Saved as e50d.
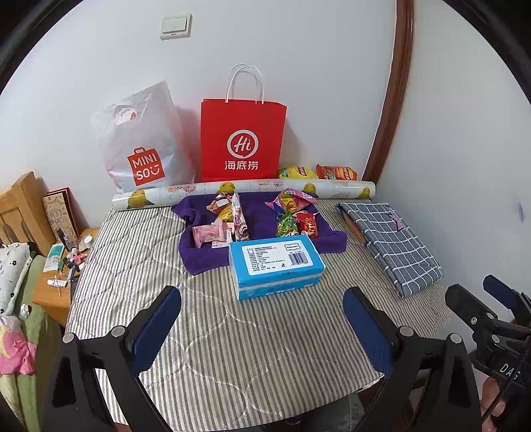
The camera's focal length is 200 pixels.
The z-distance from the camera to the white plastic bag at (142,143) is 406mm.
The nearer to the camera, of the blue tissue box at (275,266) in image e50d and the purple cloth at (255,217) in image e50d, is the blue tissue box.
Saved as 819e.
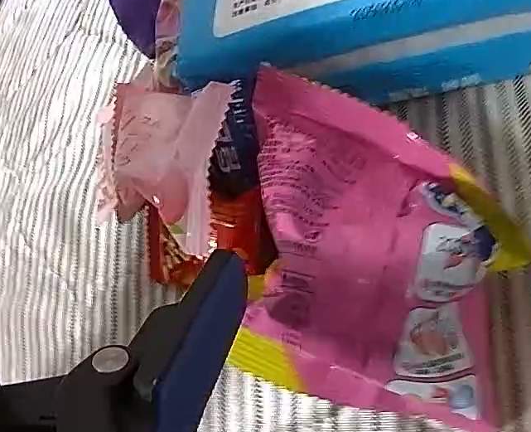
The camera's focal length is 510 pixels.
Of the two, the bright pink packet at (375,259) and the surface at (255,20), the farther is the surface at (255,20).
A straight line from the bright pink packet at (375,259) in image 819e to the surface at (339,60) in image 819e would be 74mm long.
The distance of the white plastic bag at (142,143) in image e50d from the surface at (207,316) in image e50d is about 421mm.
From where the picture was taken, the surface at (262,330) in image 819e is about 141mm away.
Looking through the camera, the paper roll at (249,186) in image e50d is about 545mm away.
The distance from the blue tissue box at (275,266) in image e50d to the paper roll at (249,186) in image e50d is 286mm.
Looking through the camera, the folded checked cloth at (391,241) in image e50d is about 473mm away.
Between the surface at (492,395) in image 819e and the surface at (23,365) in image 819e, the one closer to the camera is the surface at (492,395) in image 819e.
